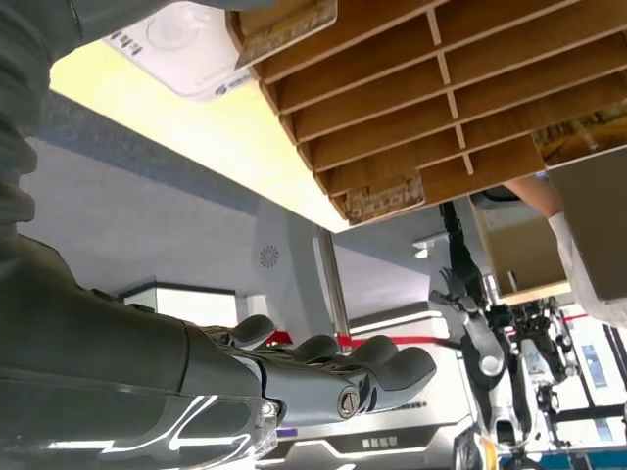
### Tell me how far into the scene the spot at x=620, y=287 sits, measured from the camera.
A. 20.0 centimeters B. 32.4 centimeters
B

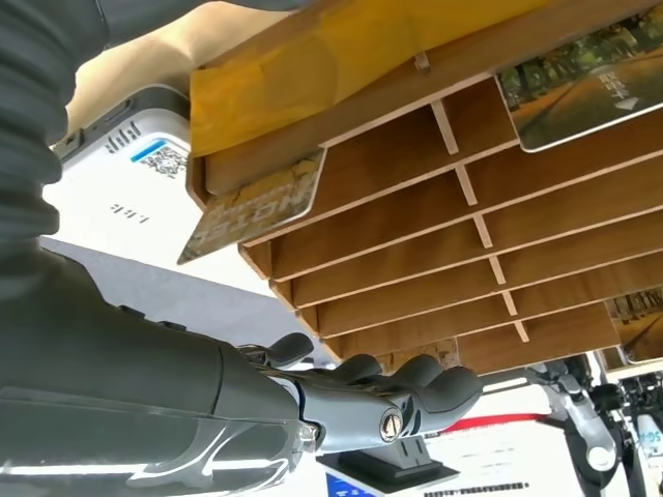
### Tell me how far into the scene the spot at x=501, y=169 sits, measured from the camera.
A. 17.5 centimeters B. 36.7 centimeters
A

